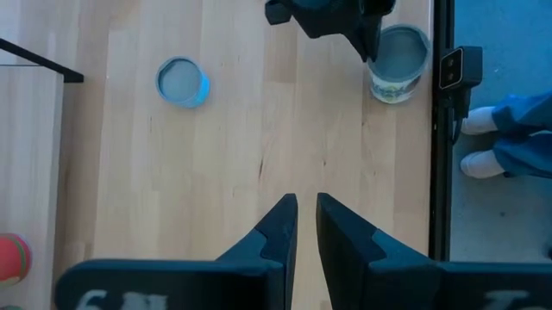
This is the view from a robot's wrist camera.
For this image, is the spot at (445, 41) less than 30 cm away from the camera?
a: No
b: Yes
a

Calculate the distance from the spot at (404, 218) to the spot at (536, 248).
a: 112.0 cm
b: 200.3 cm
a

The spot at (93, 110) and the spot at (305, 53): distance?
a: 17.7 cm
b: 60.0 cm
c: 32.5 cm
c

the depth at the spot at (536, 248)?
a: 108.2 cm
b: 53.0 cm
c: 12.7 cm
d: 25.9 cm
a

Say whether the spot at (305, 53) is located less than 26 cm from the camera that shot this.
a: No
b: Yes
a

